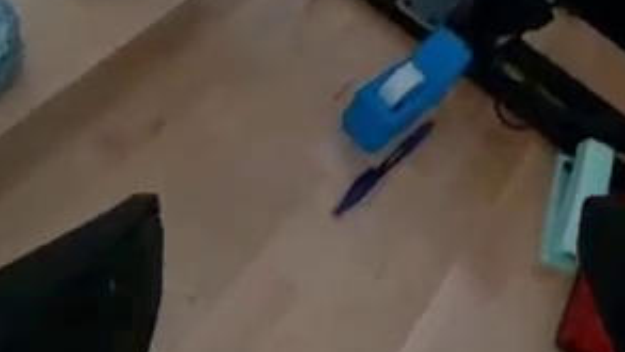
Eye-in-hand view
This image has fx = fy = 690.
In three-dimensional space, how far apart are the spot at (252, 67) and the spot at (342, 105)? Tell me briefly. roughly 9.0 centimeters
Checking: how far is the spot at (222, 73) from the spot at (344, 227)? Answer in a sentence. It comes to 17.7 centimeters.
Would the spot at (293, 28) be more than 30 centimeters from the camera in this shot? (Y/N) Y
